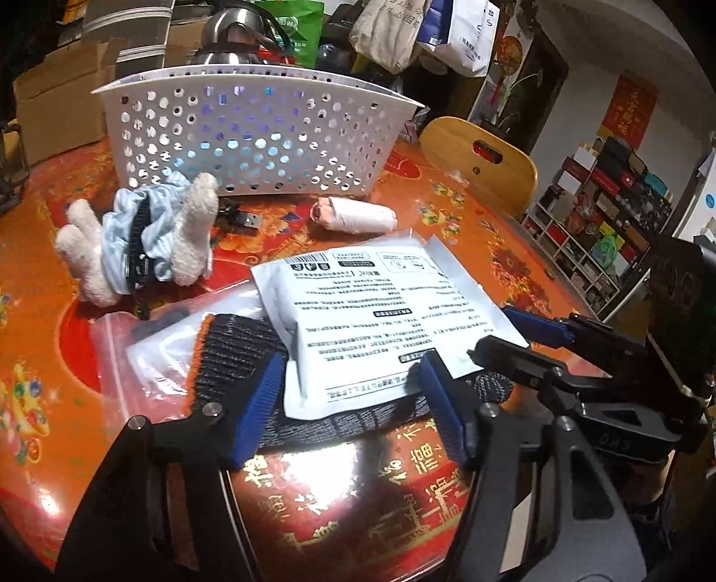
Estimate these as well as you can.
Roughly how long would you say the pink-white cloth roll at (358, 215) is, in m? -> Around 0.079 m.
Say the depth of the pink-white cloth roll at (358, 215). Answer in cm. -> Around 23.0 cm.
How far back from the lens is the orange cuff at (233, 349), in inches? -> Around 4.4 in.
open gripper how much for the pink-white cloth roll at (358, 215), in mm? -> Around 31 mm.
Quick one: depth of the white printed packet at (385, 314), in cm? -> Around 14.6 cm.
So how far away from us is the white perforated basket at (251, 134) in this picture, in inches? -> Around 7.3 in.
